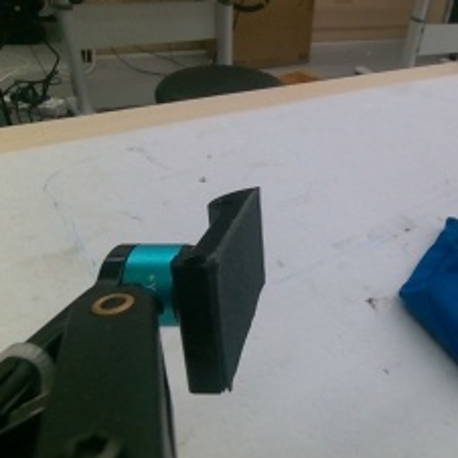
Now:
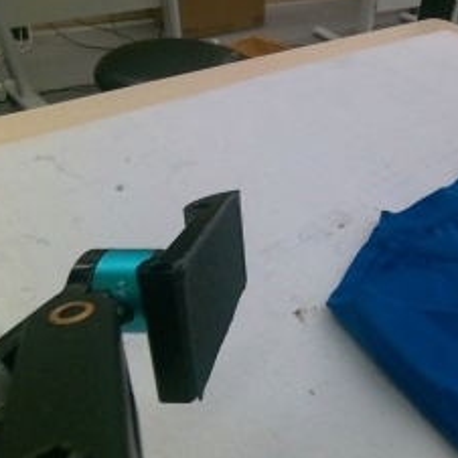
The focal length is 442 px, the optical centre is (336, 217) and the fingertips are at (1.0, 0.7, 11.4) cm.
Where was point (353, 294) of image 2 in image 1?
[428, 284]
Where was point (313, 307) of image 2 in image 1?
[384, 297]
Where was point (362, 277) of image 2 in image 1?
[430, 274]
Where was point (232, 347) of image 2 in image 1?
[310, 324]
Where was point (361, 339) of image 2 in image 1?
[434, 326]
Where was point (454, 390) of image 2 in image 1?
out of view
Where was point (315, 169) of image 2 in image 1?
[380, 179]
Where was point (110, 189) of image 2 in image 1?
[194, 180]
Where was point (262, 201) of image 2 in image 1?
[332, 202]
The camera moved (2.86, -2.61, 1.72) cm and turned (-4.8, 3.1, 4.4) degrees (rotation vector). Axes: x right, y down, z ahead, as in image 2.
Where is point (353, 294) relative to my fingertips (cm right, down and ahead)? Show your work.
In image 1: (428, 284)
Lens distortion: small
Corrected for the turn = (428, 284) rotated by (4.8, -3.1, -4.4) degrees = (406, 240)
Disparity in y = 240 − 294 = -54 px
Pixels from centre = 240 − 217 = 23 px
Depth = (focal length × move down − pixels from centre × move ahead) ÷ disparity = (442 × (-2.61) − 23 × 1.72) ÷ (-54) = (-1153.62 − 39.56) ÷ (-54) = -1193.18 ÷ (-54) = 22.1 cm
Right of the camera = (x − centre x) × depth ÷ focal length = (353 − 336) × 22.1 ÷ 442 = 0.9 cm
Down from the camera = (y − centre y) × depth ÷ focal length = (294 − 217) × 22.1 ÷ 442 = 3.9 cm
Offset = (right, down, depth) − fingertips = (0.9, 3.9, 22.1) − (1.0, 0.7, 11.4) = (-0.1, 3.2, 10.7) cm
Between the fingers? no
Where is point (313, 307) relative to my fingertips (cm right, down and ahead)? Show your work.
In image 1: (384, 297)
Lens distortion: small
Corrected for the turn = (384, 297) rotated by (4.8, -3.1, -4.4) degrees = (364, 256)
Disparity in x = 364 − 313 = 51 px
Pixels from centre = 364 − 336 = 28 px
Depth = (focal length × move right − pixels from centre × move ahead) ÷ disparity = (442 × 2.86 − 28 × 1.72) ÷ 51 = (1264.12 − 48.16) ÷ 51 = 1215.96 ÷ 51 = 23.8 cm
Right of the camera = (x − centre x) × depth ÷ focal length = (313 − 336) × 23.8 ÷ 442 = -1.2 cm
Down from the camera = (y − centre y) × depth ÷ focal length = (307 − 217) × 23.8 ÷ 442 = 4.8 cm
Offset = (right, down, depth) − fingertips = (-1.2, 4.8, 23.8) − (1.0, 0.7, 11.4) = (-2.2, 4.1, 12.4) cm
Between the fingers? no
